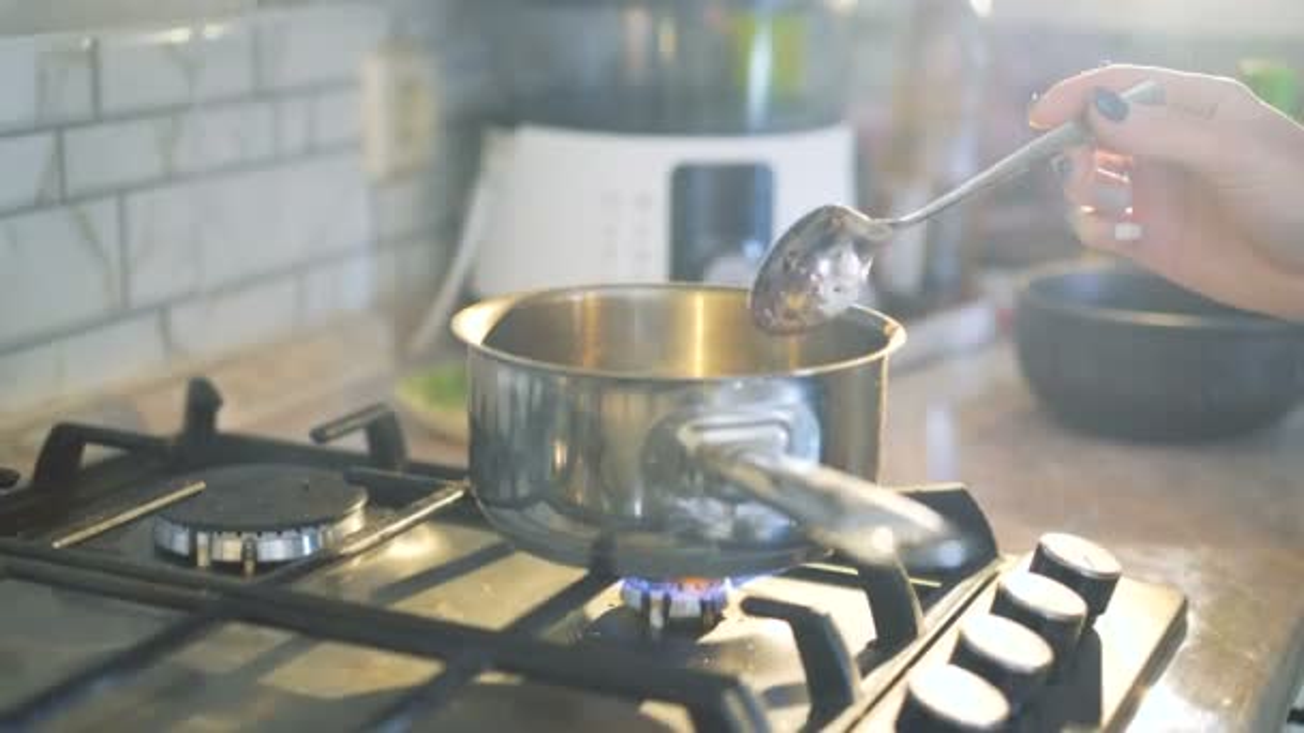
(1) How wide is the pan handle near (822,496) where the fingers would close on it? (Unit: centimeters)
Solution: 2.3 centimeters
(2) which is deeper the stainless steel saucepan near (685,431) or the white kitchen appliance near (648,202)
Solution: the white kitchen appliance
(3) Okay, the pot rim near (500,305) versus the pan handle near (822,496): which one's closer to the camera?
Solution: the pan handle
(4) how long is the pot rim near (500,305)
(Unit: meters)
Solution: 0.173 meters
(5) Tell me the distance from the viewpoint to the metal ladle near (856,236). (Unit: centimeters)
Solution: 102.7 centimeters
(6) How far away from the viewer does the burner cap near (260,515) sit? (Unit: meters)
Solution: 1.047 meters
